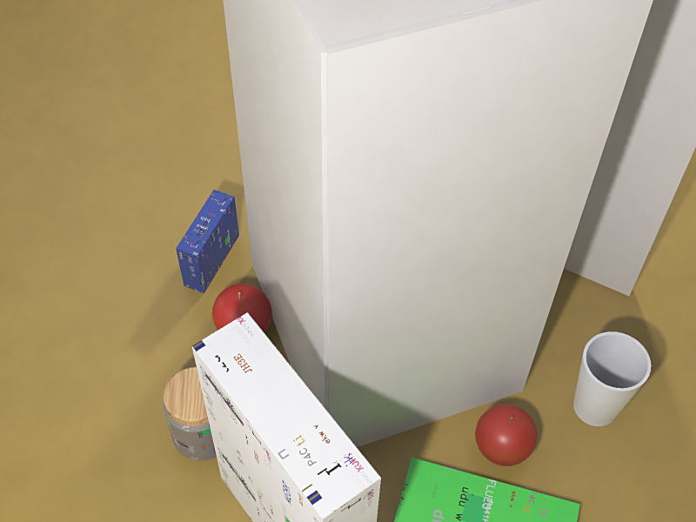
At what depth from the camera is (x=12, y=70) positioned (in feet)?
4.479

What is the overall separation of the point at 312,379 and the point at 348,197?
1.066ft

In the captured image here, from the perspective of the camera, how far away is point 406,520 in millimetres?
1005

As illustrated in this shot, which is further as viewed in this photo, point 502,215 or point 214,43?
point 214,43

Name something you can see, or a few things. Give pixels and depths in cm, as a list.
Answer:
- box (278, 435): 77.8 cm

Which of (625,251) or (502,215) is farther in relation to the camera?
(625,251)

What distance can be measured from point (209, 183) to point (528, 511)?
21.63 inches

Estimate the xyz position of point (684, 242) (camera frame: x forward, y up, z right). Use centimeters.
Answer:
(122.0, 2.2, 40.0)

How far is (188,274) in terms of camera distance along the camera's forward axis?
1.148m

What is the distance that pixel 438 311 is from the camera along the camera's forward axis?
89.0cm

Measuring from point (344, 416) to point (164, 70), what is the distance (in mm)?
604

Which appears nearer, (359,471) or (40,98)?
(359,471)

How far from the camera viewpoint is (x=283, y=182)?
835 millimetres

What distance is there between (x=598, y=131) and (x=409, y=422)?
421mm

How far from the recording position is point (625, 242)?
1.105 meters

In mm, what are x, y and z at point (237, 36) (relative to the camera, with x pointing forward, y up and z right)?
(845, 185, -91)

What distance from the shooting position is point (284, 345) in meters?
1.118

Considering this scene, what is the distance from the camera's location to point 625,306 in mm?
1167
